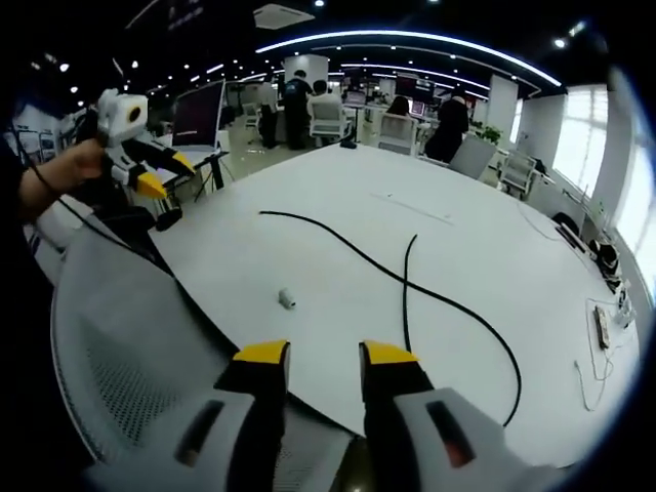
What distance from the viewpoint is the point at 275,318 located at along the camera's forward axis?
0.326 metres

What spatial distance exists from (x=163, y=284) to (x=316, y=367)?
0.316 m

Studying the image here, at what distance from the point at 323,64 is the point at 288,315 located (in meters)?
6.234

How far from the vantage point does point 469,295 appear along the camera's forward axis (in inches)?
14.03

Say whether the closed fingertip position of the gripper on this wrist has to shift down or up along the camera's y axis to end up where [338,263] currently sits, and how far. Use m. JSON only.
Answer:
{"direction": "up", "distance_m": 0.031}

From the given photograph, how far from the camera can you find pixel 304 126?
3.143 m

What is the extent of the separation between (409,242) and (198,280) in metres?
0.469

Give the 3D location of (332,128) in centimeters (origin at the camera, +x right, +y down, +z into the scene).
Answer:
(6.9, -163.7, 263.7)

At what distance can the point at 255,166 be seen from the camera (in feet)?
10.001

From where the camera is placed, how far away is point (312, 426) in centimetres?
19.3

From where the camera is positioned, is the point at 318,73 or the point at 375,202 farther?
the point at 318,73

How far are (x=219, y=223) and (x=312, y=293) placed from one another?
0.337 metres

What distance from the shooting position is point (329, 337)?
0.303 m

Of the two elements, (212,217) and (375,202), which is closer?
(212,217)

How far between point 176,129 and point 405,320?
0.979 meters

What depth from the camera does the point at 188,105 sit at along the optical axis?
543 mm

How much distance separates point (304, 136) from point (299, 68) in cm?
295.1

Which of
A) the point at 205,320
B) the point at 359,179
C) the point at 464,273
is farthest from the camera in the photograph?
the point at 359,179

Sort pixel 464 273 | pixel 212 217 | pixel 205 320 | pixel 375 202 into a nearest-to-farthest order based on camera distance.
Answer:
pixel 205 320 < pixel 464 273 < pixel 212 217 < pixel 375 202

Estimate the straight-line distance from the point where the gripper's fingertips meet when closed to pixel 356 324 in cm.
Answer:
20.8

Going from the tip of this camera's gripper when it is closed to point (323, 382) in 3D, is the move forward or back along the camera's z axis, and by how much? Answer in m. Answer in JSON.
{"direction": "forward", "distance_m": 0.123}

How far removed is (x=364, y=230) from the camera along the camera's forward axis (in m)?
0.513

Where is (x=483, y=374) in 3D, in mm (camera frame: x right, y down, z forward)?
(247, 201, 232)

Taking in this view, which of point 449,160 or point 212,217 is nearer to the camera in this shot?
point 212,217

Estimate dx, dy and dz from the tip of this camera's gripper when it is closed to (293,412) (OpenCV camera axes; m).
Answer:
(-0.047, 0.147, 0.089)

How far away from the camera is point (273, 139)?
3.931m

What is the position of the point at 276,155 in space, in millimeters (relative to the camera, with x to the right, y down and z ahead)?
(-904, -1641, 3491)
